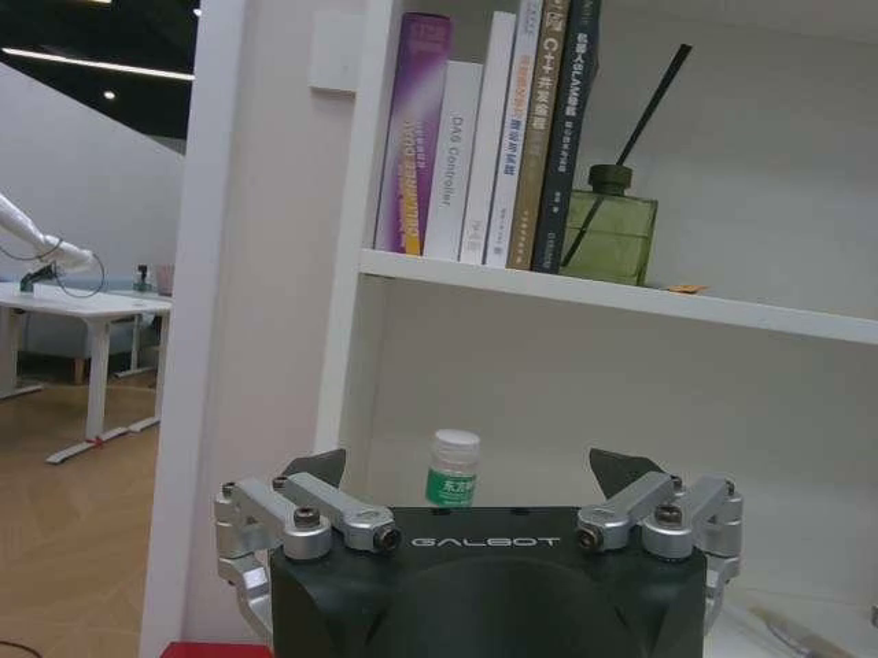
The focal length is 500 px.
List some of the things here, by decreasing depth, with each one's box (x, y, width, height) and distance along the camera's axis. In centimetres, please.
- black reed stick: [561, 44, 132, 222]; 45.6 cm
- green glass diffuser bottle: [561, 164, 96, 121]; 44.9 cm
- white book: [424, 62, 59, 198]; 39.6 cm
- white book: [484, 0, 59, 267]; 39.4 cm
- purple book: [375, 12, 76, 243]; 39.2 cm
- white book: [460, 12, 56, 253]; 38.9 cm
- black book: [531, 0, 70, 273]; 38.8 cm
- brown book: [508, 0, 61, 270]; 38.6 cm
- white bottle green label: [427, 469, 49, 38]; 38.3 cm

